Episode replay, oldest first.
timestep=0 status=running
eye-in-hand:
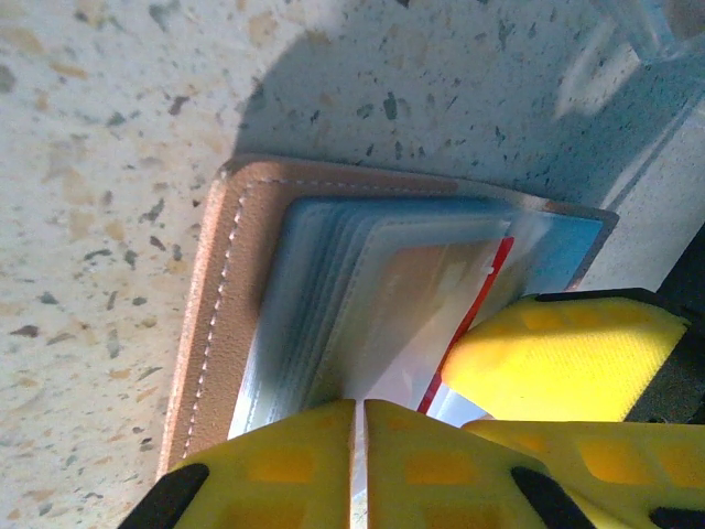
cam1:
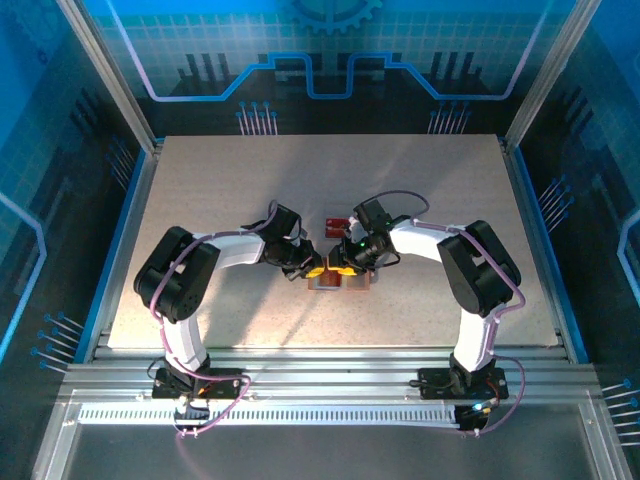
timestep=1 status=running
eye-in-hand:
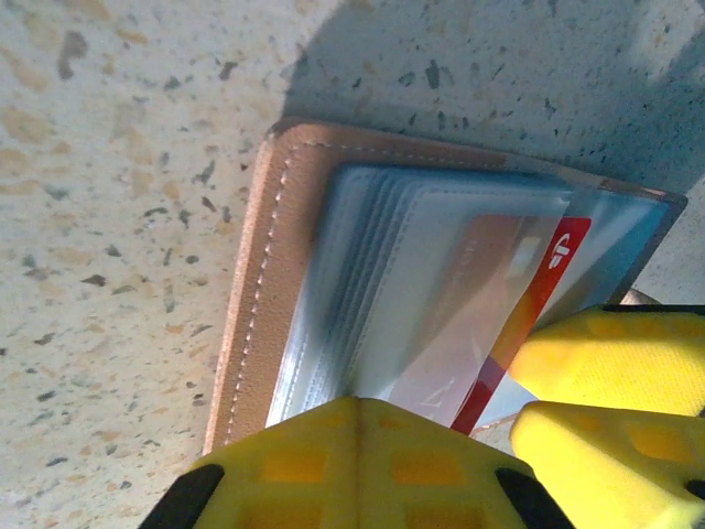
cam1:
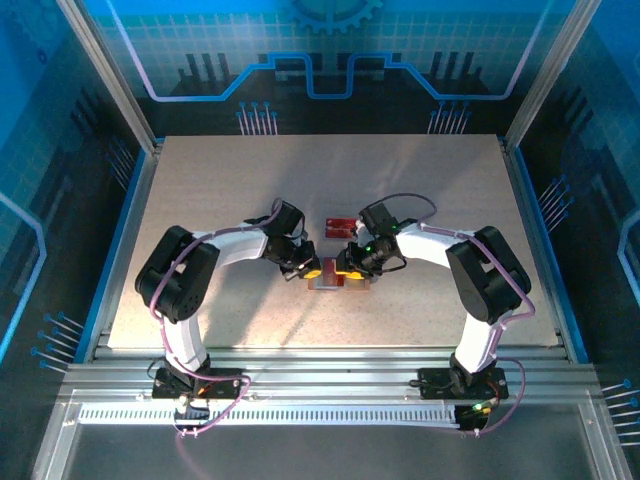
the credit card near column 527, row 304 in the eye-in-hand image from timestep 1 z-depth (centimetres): 11.9
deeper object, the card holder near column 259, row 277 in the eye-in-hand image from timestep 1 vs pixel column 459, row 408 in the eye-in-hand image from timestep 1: pixel column 459, row 408 in the eye-in-hand image from timestep 1
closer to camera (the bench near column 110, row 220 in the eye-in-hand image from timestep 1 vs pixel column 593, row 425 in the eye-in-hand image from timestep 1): bench near column 110, row 220 in the eye-in-hand image from timestep 1
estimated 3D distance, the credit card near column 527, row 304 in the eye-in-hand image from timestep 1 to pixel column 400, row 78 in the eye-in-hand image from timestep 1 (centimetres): 7.5
